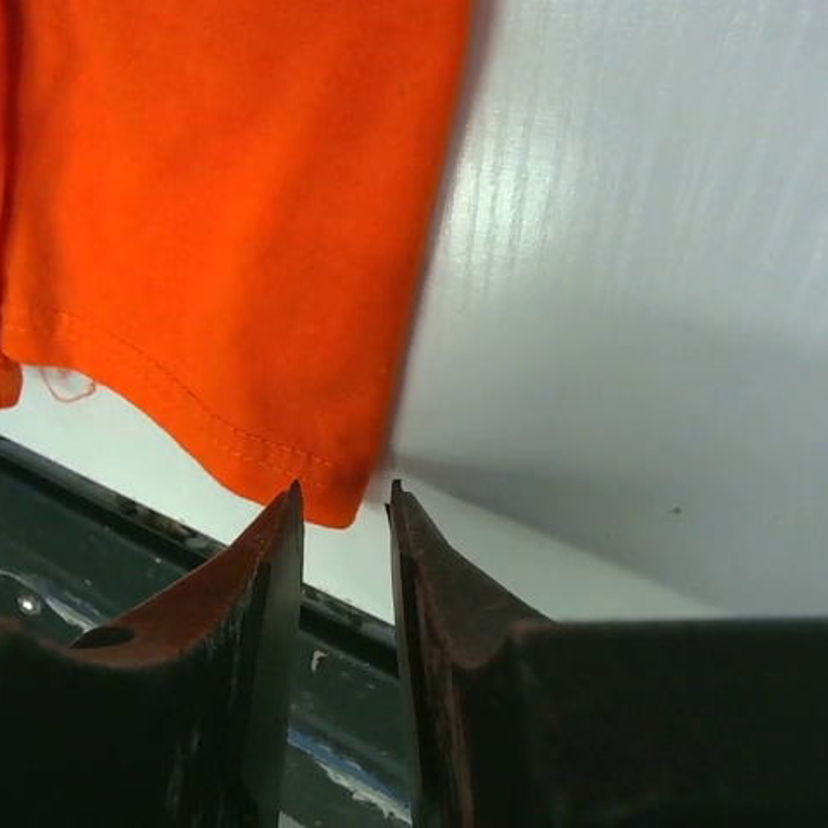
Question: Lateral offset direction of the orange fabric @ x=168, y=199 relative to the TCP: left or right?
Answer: Left

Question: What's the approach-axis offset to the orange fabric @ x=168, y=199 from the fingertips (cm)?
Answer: 6 cm

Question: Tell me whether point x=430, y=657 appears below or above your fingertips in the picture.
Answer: Below

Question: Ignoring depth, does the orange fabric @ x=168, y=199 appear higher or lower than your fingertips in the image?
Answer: Higher

